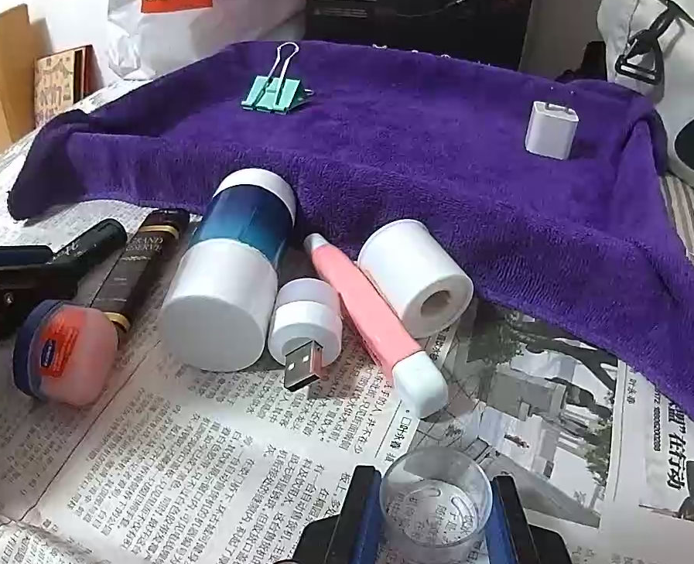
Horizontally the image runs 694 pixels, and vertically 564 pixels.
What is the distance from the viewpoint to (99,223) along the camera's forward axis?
0.211m

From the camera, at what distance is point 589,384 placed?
142 mm

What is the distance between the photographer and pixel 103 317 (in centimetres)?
15.2

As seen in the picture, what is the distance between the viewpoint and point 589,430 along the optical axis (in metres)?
0.129

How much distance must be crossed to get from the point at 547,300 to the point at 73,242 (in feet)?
0.688

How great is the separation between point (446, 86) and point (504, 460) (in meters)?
0.285

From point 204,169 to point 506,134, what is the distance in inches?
7.61

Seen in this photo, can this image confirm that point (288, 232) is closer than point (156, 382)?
No

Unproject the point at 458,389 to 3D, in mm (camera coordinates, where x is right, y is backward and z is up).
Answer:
(35, -144, -34)

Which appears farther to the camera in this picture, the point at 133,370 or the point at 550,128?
the point at 550,128

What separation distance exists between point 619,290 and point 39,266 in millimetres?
225

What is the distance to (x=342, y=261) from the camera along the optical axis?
0.555 feet

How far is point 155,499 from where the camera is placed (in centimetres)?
11.7

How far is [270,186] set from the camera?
180 mm

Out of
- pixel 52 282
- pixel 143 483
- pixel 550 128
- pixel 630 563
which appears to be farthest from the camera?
pixel 550 128

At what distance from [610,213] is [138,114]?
0.992 feet

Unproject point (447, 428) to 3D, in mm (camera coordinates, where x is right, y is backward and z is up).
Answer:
(29, -133, -43)

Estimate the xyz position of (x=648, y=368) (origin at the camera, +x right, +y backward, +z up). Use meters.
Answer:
(0.104, -0.138, -0.027)

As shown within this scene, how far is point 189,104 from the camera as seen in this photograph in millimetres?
334

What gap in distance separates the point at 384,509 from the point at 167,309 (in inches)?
3.33

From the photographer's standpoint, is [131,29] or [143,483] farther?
[131,29]

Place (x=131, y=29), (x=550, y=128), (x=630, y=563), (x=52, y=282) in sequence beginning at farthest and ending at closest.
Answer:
(x=131, y=29), (x=550, y=128), (x=52, y=282), (x=630, y=563)

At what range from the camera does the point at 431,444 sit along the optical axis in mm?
129
